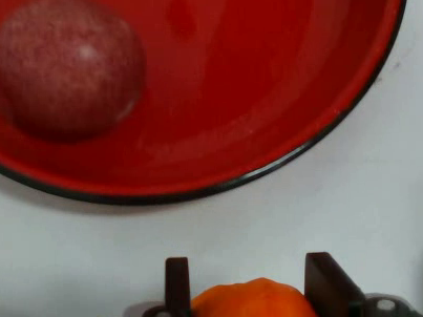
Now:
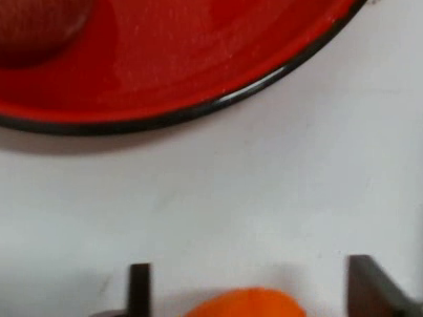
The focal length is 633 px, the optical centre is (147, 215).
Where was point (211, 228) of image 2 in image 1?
[238, 280]
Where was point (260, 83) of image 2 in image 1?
[279, 163]
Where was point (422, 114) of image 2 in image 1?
[412, 183]
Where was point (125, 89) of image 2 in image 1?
[164, 163]
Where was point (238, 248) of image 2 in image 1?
hidden
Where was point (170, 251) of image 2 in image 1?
hidden
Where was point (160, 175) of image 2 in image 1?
[194, 235]
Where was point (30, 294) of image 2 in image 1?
out of view
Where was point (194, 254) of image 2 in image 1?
hidden
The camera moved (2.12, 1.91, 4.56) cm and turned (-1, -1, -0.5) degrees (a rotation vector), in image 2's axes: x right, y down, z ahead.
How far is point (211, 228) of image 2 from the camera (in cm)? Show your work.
Match in image 1: (238, 280)
Lens distortion: small
Corrected for the turn = (238, 280) rotated by (1, 1, 0.5) degrees = (249, 270)
Disparity in y = 270 - 228 = 42 px
Pixels from centre = 270 - 215 = 55 px
Depth = (focal length * move down - pixels from centre * move ahead) / disparity = (633 * 1.91 - 55 * 4.56) / 42 = (1209.03 - 250.8) / 42 = 958.23 / 42 = 22.8 cm
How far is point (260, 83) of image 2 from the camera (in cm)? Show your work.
Match in image 1: (279, 163)
Lens distortion: small
Corrected for the turn = (279, 163) rotated by (1, 1, 0.5) degrees = (291, 153)
Disparity in y = 153 - 83 = 70 px
Pixels from centre = 153 - 215 = -62 px
Depth = (focal length * move down - pixels from centre * move ahead) / disparity = (633 * 1.91 - (-62) * 4.56) / 70 = (1209.03 - (-282.72)) / 70 = 1491.75 / 70 = 21.3 cm
